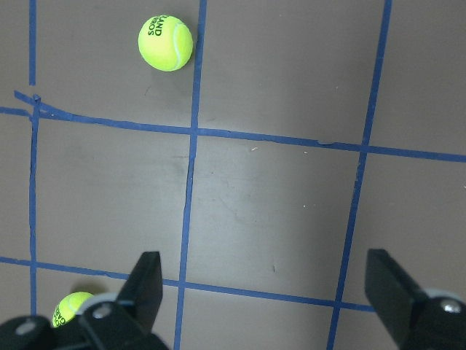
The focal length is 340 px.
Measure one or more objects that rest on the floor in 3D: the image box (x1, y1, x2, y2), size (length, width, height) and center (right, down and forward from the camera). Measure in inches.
- yellow tennis ball: [138, 15, 193, 71], [2.5, 2.4, 2.5], [-3.2, -6.5, 17.1] in

